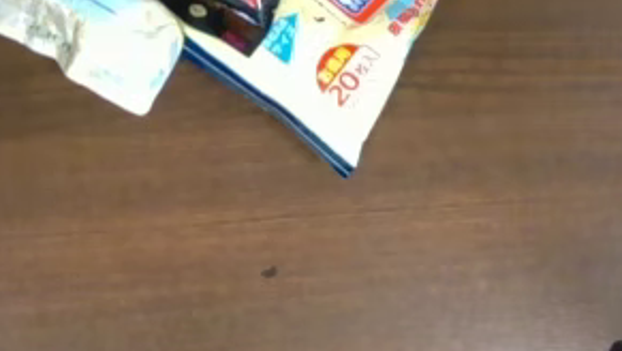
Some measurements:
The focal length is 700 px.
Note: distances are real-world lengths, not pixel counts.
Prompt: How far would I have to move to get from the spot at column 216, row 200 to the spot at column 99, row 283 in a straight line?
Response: 3.2 in.

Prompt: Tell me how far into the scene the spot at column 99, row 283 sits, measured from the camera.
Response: 15.2 in.

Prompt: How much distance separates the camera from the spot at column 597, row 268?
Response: 17.1 in.

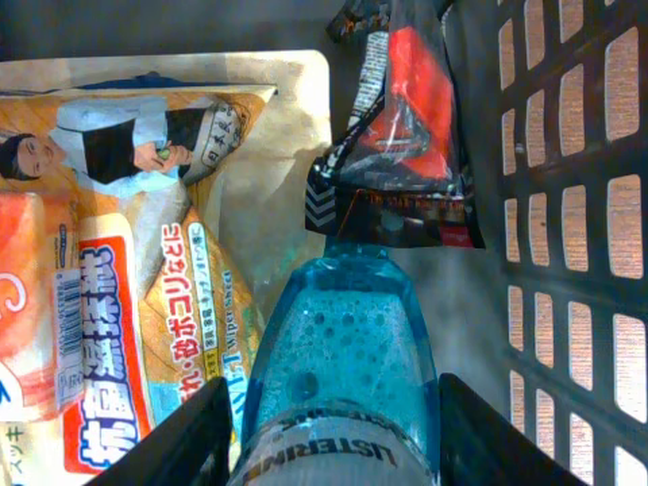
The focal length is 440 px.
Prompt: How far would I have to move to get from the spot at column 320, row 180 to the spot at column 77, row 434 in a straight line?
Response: 5.4 in.

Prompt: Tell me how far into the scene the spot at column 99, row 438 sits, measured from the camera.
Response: 6.3 in.

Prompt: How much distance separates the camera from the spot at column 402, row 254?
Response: 8.2 in.

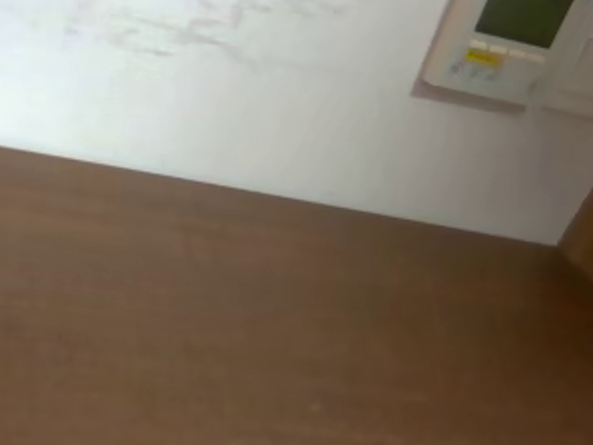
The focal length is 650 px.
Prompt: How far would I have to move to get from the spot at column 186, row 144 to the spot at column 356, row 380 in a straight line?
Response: 11.9 in.

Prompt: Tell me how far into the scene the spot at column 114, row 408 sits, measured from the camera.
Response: 13.1 in.

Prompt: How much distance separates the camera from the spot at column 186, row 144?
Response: 24.7 in.

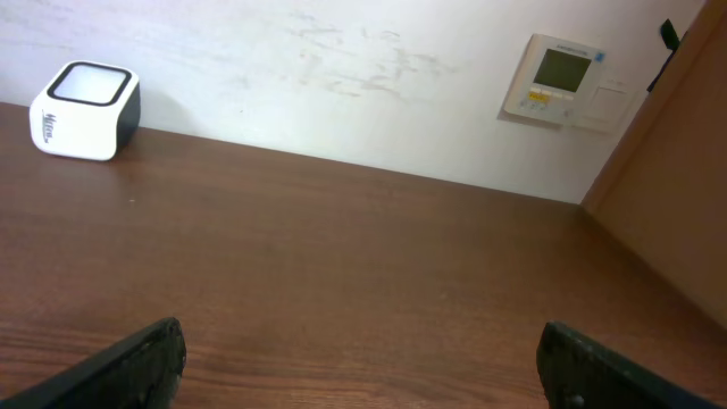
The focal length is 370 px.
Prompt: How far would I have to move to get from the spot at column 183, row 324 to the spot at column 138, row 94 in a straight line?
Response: 14.8 in.

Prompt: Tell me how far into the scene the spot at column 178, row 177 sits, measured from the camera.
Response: 18.5 in.

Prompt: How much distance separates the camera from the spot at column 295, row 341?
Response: 11.6 in.

